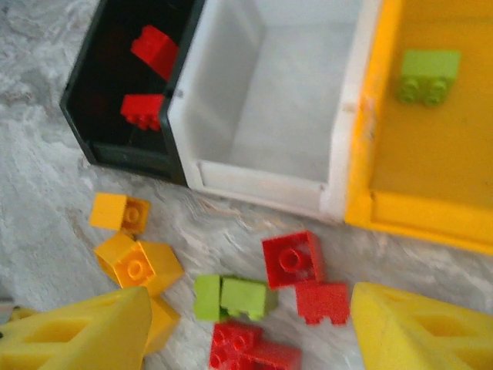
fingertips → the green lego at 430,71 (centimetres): 18.3
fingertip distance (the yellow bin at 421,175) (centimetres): 16.8
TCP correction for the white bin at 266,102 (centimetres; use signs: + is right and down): 1.6, -2.5
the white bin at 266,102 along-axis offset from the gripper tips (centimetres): 20.4
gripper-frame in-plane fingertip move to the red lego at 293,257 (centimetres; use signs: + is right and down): 2.9, 5.3
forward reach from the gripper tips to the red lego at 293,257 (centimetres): 8.6
